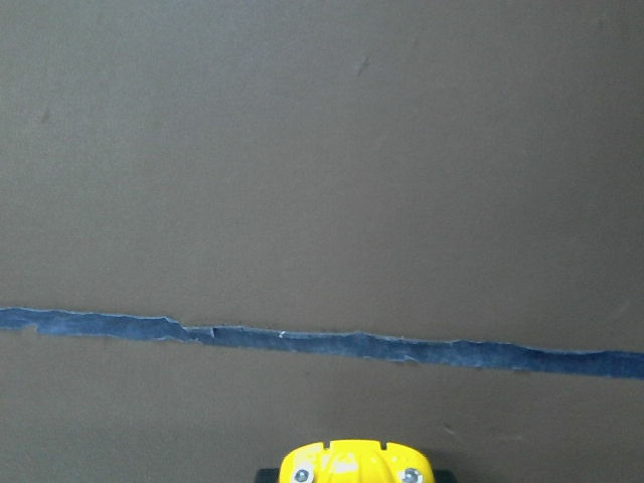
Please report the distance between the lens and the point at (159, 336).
Around 0.178 m.
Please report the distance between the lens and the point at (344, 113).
Around 0.180 m.
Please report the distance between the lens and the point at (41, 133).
Around 0.184 m.
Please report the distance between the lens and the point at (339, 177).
Around 0.179 m.
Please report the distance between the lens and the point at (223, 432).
Around 0.175 m.
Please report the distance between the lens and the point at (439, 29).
Around 0.181 m.
